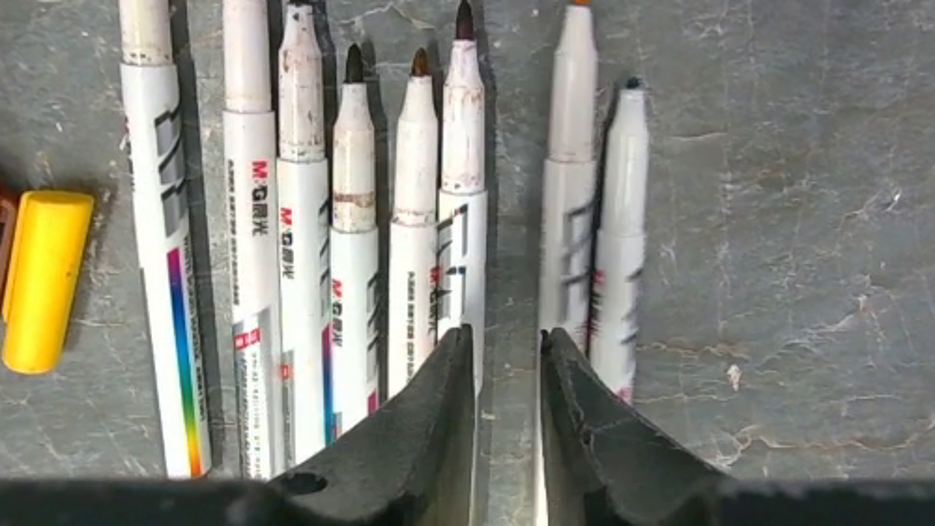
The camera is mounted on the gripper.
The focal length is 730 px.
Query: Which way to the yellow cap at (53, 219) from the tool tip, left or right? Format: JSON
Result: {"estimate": "left"}
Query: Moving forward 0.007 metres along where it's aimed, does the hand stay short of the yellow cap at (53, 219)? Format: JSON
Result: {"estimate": true}
